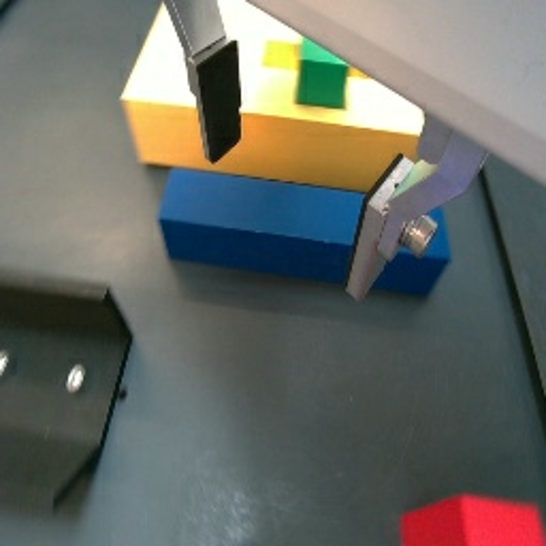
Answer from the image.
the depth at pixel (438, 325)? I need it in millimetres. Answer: Pixel (438, 325) sits about 240 millimetres away.
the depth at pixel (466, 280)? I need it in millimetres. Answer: Pixel (466, 280) sits about 257 millimetres away.
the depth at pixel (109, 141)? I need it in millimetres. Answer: Pixel (109, 141) sits about 309 millimetres away.
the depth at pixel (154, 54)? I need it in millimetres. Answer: Pixel (154, 54) sits about 276 millimetres away.
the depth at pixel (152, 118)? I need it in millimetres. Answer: Pixel (152, 118) sits about 262 millimetres away.
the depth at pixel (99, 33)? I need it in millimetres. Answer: Pixel (99, 33) sits about 386 millimetres away.
